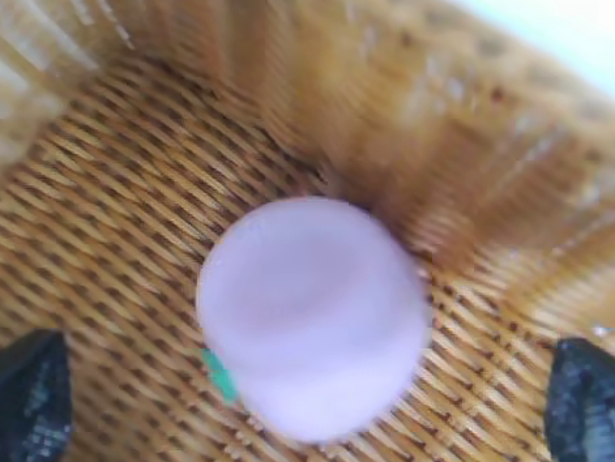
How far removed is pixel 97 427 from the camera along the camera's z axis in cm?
21.5

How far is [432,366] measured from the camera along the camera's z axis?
21.3 cm

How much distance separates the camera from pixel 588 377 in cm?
10.8

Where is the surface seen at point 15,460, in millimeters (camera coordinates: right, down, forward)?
(-44, 34, 102)

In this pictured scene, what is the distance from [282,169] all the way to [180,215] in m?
0.038

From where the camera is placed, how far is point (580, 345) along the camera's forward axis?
0.115 metres

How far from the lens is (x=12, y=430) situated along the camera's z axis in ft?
0.331

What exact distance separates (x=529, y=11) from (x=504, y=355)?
0.380ft

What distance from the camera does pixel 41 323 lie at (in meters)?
0.220

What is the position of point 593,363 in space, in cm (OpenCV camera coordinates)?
(4.5, 2.1, 10.8)

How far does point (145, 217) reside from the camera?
224 millimetres

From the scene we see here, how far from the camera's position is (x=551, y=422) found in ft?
0.401

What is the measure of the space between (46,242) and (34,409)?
12.5 centimetres

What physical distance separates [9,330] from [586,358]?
180 millimetres

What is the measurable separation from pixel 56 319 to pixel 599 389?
17.1cm

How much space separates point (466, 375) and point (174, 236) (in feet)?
0.342

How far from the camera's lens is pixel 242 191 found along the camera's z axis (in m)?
0.224

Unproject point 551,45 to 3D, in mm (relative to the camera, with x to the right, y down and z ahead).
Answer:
(82, -63, 225)
